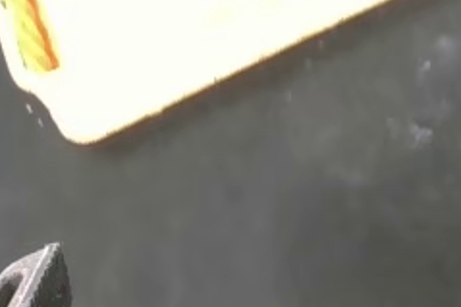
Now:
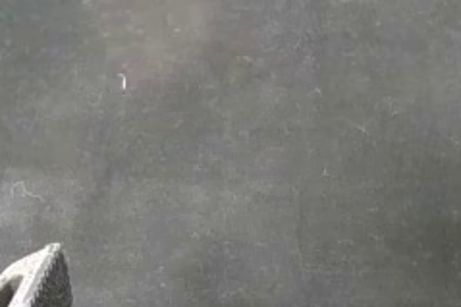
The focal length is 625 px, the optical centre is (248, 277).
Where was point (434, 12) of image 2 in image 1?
[363, 258]
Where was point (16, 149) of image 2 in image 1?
out of view
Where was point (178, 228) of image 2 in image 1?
out of view
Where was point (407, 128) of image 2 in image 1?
out of view
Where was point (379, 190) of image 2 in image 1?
out of view
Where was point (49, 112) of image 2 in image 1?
out of view
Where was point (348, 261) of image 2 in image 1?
out of view
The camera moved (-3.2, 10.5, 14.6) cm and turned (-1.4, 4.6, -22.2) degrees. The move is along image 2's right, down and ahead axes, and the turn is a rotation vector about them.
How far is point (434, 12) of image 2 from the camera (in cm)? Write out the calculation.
Same point in image 1: (363, 258)
Lens distortion: small
With the camera's turn undone = (363, 258) rotated by (1.4, -4.6, 22.2) degrees = (315, 278)
Shift in y = 278 - 12 = 266 px
Pixels from centre = 278 - 277 = 1 px
Depth = (focal length · move down - pixels from centre · move ahead) / shift = (625 · 10.5 - 1 · 14.6) / 266 = (6562.5 - 14.6) / 266 = 6547.9 / 266 = 24.6 cm
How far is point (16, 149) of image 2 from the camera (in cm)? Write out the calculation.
Same point in image 1: out of view, so can't triangulate
Depth ≈ 21.9 cm
